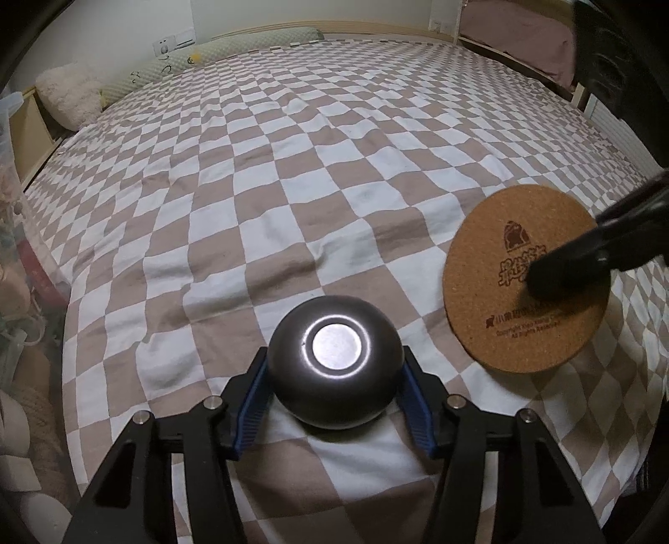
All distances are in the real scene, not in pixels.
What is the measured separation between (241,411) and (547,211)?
154mm

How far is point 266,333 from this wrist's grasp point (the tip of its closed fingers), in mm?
36

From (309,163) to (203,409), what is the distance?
0.678ft

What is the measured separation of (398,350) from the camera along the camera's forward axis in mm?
95

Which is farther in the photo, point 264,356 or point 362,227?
point 362,227

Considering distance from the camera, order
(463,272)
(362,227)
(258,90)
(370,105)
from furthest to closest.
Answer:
(258,90) > (370,105) > (362,227) > (463,272)

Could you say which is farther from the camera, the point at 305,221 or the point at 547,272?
the point at 305,221

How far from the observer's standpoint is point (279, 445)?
0.099m

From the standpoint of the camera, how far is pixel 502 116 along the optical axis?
32.1 centimetres

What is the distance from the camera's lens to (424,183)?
191 mm

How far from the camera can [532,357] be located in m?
0.085

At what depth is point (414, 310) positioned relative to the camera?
13.5 cm

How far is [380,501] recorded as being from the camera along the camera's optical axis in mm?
84

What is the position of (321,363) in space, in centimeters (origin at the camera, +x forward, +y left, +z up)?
(8.6, 0.4, -2.6)

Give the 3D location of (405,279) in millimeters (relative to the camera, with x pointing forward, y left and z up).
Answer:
(145, -43, 5)

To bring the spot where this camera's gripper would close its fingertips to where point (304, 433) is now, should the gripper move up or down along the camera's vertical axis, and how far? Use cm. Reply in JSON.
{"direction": "down", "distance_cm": 3.1}

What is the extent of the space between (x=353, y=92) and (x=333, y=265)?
0.339m

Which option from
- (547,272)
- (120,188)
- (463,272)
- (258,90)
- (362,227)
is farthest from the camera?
(258,90)

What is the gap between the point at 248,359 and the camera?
0.123m

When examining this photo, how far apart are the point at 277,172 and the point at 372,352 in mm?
180

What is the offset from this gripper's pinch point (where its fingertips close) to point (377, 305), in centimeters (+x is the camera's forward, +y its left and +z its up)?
(0.7, -2.5, 2.5)

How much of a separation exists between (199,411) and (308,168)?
0.199 meters

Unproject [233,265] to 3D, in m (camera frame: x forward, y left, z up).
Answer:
(0.154, 0.062, 0.014)

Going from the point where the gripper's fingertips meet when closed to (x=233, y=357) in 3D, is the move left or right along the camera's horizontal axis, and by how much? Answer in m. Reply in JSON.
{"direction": "left", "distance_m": 0.050}

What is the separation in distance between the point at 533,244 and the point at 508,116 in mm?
461

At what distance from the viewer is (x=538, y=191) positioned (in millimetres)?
92

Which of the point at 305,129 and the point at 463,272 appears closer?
the point at 463,272
